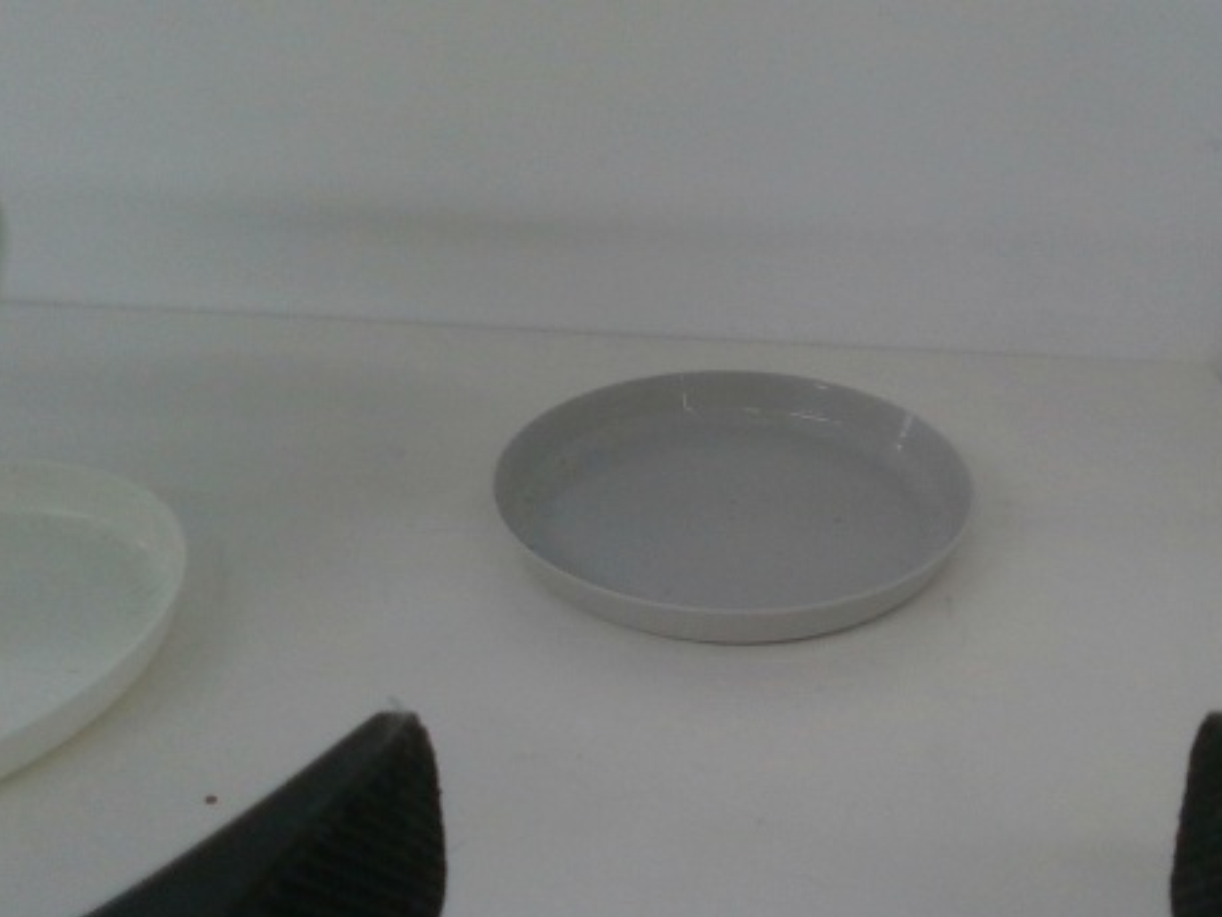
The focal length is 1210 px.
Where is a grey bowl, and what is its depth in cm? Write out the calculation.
Location: (738, 505)
Edge pixels: (499, 508), (968, 508)
Apparent size = 968 − 499 = 469 px
Physical size ≈ 17.6 cm
Depth = focal length × physical size ÷ apparent size = 1210 × 17.6 ÷ 469 = 45.4 cm
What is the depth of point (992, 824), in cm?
33.8
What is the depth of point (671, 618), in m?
0.394
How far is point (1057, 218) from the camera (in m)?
0.590
